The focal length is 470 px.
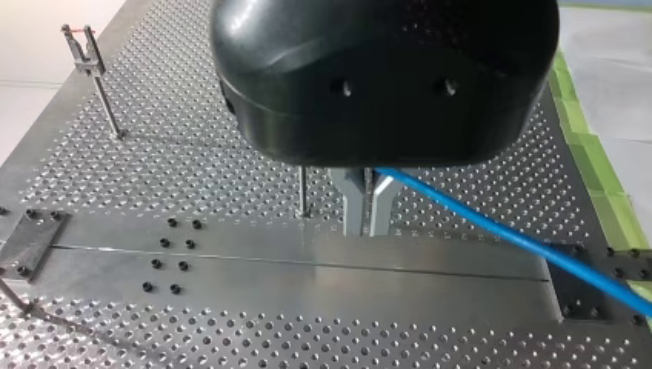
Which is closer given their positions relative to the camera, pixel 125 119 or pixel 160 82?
pixel 125 119

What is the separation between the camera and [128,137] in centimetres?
67.7

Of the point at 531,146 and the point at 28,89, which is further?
the point at 28,89

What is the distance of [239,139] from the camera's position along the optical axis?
68.2 cm

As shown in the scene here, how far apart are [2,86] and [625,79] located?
6.893ft

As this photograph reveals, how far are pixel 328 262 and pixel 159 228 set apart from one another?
21.1 centimetres

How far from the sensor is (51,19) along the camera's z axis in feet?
5.37

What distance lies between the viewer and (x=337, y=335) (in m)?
0.48

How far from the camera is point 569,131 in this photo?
0.71 meters

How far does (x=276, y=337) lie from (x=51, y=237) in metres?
0.30

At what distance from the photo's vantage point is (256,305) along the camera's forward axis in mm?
505

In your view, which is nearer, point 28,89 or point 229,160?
point 229,160

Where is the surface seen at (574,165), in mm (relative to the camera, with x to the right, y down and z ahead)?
(344, -48, 664)

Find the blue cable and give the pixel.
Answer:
(492,231)

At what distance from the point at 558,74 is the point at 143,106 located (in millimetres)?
694

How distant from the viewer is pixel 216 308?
1.646ft

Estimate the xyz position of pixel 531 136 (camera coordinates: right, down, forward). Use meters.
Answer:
(0.300, -0.095, 0.704)

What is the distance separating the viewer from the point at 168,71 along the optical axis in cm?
78.8
